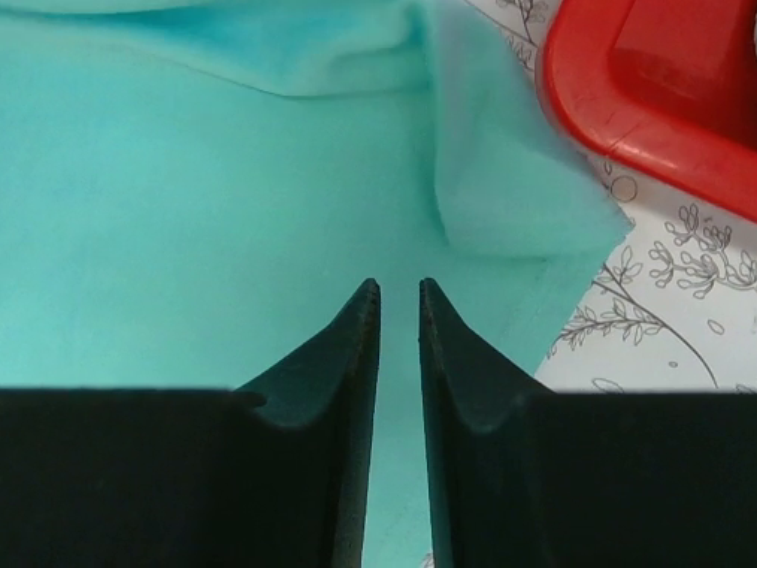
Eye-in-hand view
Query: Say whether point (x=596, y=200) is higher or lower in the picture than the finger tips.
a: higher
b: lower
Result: a
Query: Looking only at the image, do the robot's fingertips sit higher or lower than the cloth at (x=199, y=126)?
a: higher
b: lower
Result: b
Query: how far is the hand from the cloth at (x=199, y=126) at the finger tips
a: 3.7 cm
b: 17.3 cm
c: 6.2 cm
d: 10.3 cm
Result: d
